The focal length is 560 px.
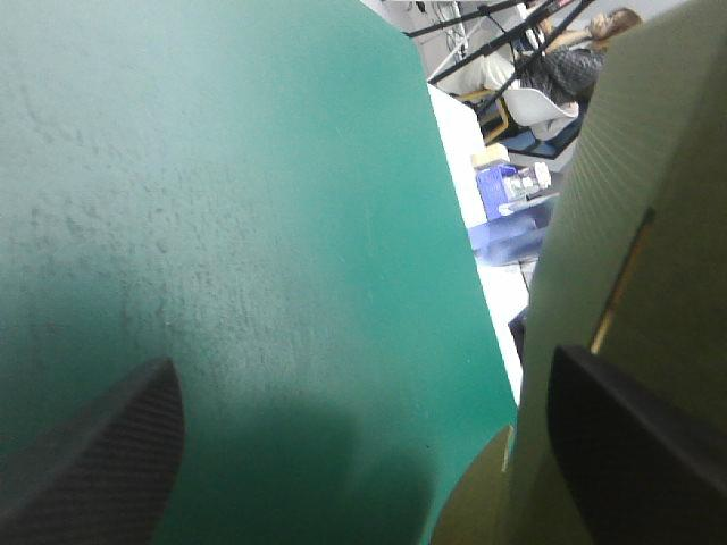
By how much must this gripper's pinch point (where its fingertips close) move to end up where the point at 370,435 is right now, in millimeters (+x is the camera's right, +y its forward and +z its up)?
(9, 385, -140)

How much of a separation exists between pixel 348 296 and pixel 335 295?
2.2 cm

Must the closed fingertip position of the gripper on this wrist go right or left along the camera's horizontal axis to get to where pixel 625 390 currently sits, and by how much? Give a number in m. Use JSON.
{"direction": "right", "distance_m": 0.043}

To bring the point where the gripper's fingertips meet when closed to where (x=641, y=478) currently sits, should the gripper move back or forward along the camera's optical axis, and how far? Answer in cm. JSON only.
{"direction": "back", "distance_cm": 3.5}

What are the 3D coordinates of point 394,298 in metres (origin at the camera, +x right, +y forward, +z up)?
(0.039, 0.619, -0.059)

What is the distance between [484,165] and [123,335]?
118.2cm

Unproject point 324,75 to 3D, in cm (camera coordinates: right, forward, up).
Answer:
(-3.9, 62.7, 18.8)

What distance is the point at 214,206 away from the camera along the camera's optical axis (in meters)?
0.416

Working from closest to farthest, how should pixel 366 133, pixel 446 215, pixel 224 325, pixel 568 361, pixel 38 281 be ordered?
1. pixel 568 361
2. pixel 38 281
3. pixel 224 325
4. pixel 366 133
5. pixel 446 215

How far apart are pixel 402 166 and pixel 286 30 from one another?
9.48 inches

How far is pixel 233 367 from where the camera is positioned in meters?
0.387

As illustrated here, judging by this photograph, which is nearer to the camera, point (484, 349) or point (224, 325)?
point (224, 325)

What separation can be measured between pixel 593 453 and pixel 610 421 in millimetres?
10

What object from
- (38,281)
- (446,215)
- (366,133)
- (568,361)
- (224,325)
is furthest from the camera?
(446,215)

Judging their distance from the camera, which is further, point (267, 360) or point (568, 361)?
point (267, 360)

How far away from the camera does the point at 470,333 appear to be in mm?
787

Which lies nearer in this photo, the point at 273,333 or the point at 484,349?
the point at 273,333

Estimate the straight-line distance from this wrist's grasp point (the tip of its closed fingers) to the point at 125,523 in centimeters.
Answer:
5.0

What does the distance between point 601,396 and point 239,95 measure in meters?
0.437

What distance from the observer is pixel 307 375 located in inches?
17.77

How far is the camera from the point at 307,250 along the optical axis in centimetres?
50.1

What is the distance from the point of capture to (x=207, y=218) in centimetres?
40.6

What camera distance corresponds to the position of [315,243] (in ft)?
1.690

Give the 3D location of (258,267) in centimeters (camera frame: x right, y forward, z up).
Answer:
(-7.9, 43.8, -1.8)

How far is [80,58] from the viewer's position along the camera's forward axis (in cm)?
35.2

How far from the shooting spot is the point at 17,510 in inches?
2.62

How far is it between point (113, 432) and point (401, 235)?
23.52 inches
